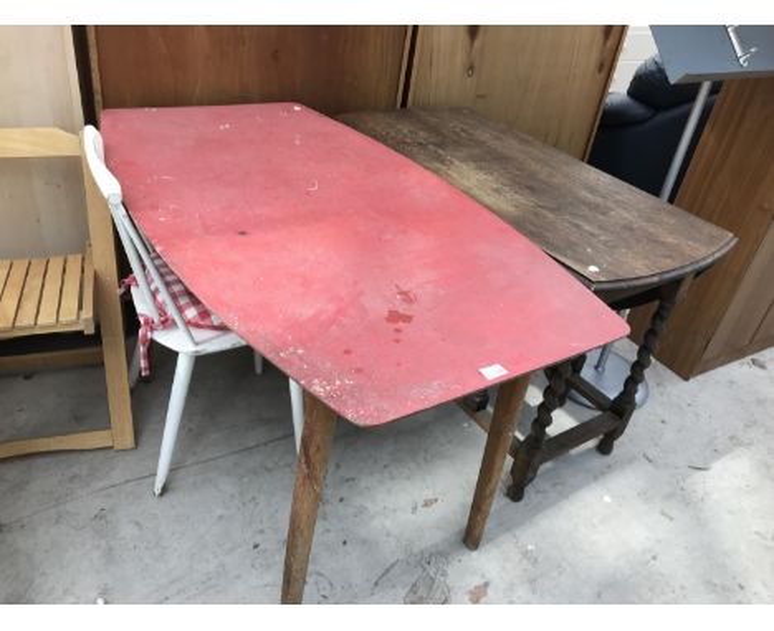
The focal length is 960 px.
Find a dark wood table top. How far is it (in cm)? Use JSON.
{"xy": [554, 199], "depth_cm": 217.7}
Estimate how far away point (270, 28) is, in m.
2.37
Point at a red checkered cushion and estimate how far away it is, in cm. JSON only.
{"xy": [166, 319], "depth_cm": 204.5}
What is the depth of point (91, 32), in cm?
217.0
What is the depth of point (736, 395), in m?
2.80
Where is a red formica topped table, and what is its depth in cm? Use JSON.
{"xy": [349, 276], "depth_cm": 174.4}
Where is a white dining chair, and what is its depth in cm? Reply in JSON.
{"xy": [169, 311], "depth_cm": 197.8}
